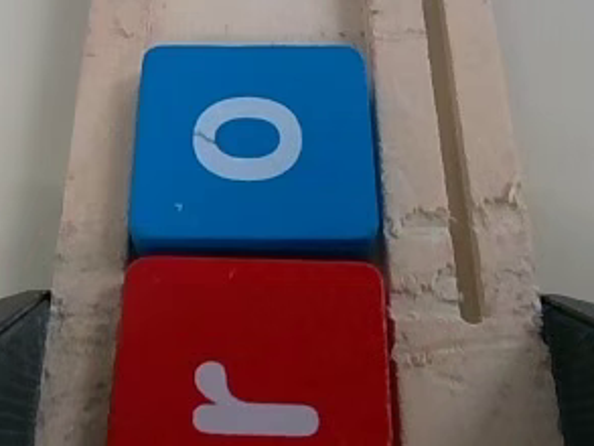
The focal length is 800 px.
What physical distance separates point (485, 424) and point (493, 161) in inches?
1.44

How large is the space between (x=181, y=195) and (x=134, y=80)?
0.079 ft

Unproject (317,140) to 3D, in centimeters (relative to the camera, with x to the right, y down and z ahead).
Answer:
(0.2, -1.1, 10.6)

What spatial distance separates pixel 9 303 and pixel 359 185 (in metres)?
0.046

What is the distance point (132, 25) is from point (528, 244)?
2.57 inches

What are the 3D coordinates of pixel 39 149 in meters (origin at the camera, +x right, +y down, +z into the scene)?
(-0.042, -0.012, 0.127)

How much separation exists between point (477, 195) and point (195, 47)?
44 millimetres

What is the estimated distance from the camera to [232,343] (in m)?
0.091

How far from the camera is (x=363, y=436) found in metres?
0.087

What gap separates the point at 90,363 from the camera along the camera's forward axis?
0.307 feet

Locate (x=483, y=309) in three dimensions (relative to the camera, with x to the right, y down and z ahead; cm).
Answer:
(2.3, 1.1, 9.9)

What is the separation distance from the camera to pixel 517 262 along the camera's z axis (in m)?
0.102

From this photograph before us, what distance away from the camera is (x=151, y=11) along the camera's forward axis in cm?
12.3

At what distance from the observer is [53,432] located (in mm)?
89

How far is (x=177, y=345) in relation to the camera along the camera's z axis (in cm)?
9.1

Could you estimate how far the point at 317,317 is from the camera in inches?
3.68

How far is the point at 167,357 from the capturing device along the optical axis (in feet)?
0.295
